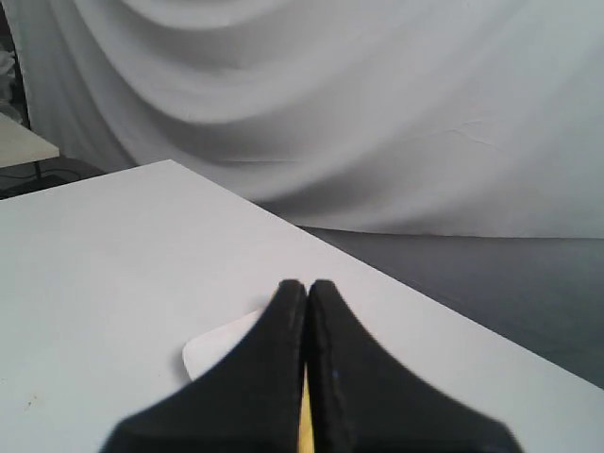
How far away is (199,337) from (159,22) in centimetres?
84.8

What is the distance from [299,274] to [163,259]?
24.6 cm

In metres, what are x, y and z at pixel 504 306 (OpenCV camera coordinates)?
(0.435, 0.210, 1.001)

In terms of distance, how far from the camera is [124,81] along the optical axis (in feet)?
4.54

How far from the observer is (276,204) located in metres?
1.23

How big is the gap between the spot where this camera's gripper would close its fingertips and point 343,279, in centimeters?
72.3

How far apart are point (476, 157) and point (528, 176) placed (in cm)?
10.0

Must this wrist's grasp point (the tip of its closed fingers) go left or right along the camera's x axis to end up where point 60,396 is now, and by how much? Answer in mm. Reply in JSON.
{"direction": "left", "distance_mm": 293}

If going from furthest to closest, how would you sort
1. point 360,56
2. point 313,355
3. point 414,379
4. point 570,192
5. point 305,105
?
point 305,105 > point 360,56 > point 570,192 > point 313,355 > point 414,379

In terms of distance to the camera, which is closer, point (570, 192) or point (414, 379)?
point (414, 379)

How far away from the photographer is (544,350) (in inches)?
38.64

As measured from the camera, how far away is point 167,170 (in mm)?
1173

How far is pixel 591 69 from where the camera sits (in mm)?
753

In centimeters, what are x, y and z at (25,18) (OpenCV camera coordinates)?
(-94.4, -65.1, 161.1)

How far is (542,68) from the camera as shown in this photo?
79.5cm

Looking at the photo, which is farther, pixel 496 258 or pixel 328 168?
pixel 328 168

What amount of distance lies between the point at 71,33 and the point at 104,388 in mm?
1243

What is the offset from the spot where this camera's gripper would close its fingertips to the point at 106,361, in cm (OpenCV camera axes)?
(-26.1, 17.2, 50.5)

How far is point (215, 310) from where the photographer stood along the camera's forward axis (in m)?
0.73

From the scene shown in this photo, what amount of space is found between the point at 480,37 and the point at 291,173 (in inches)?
20.81

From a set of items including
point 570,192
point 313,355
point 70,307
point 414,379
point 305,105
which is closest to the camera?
point 414,379

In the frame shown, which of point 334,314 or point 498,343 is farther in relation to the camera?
point 498,343

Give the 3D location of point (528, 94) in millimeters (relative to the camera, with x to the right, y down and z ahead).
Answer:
(399, -197, 821)

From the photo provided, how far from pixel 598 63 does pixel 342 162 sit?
1.690 ft

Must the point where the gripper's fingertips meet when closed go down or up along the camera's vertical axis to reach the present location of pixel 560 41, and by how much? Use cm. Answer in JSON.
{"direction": "up", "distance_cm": 30.5}

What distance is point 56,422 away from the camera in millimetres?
541

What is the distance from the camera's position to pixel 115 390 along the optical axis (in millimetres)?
588
